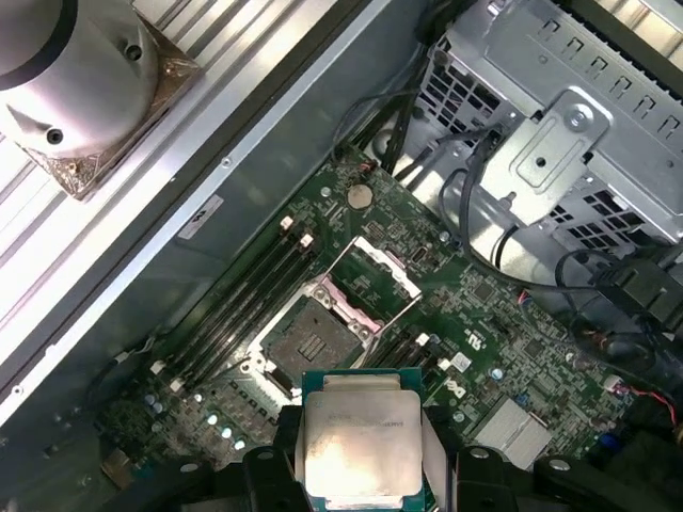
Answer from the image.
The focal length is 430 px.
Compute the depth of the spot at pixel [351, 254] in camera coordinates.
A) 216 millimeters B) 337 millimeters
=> B
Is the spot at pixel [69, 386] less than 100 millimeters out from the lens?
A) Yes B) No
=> B
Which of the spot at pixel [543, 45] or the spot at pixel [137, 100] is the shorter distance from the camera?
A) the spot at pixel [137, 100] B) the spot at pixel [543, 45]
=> B
